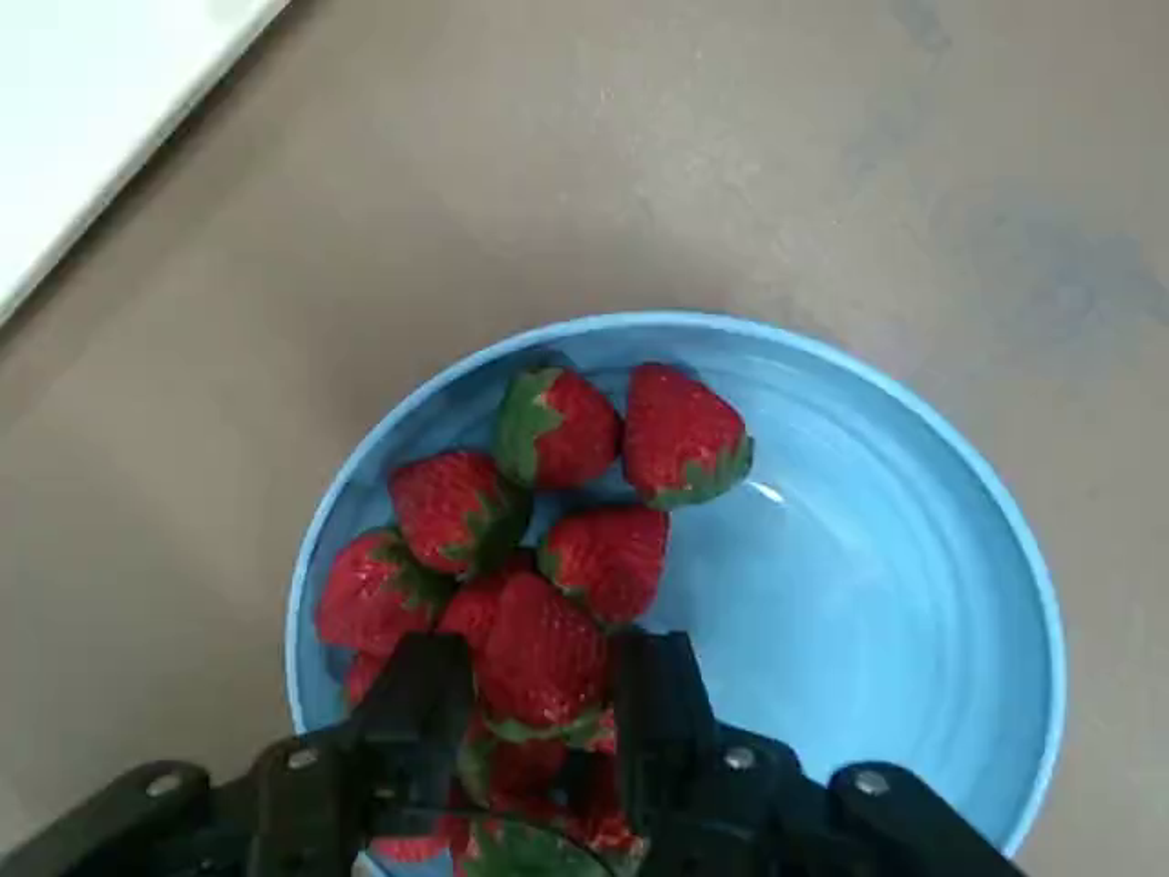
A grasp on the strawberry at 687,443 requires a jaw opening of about one inch.
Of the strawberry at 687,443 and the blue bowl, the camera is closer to the strawberry.
